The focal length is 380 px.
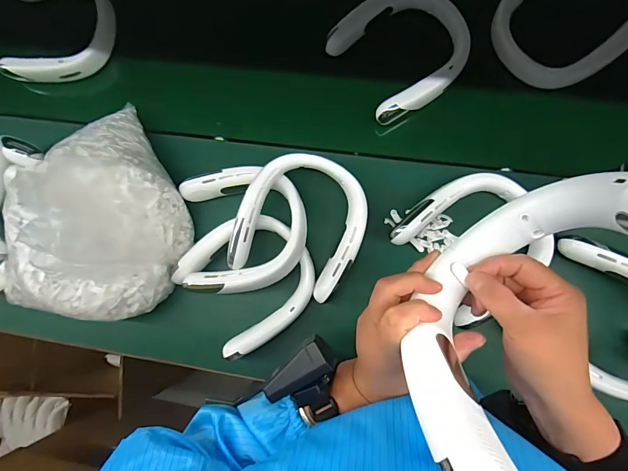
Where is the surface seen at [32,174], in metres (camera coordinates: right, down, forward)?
(-0.383, -0.083, 0.514)

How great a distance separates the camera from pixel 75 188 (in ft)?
1.713

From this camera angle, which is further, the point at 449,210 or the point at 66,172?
the point at 449,210

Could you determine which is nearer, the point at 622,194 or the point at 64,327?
the point at 622,194

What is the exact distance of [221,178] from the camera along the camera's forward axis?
1.978 ft

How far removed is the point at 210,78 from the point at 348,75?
24.8 centimetres

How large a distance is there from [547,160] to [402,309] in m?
0.440

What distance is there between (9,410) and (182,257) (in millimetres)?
923

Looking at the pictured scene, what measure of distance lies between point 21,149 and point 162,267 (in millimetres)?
251

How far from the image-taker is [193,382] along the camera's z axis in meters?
1.108

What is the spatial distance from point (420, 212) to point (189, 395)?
0.896 metres

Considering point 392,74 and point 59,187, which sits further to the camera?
point 392,74

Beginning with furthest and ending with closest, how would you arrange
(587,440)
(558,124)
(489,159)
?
(489,159) → (558,124) → (587,440)

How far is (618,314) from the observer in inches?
23.00

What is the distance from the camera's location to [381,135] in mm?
682

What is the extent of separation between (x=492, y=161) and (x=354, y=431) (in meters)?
0.508

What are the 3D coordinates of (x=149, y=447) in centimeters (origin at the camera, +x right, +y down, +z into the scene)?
(-13.5, 17.4, 31.0)

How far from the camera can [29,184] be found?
0.485m

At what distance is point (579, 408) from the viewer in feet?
0.904

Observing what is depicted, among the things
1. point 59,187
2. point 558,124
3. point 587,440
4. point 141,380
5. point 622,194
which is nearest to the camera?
point 622,194

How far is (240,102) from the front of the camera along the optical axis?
2.212 ft

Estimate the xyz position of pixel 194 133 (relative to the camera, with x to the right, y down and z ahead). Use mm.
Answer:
(-209, -178, 659)

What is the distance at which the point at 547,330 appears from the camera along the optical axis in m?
0.275
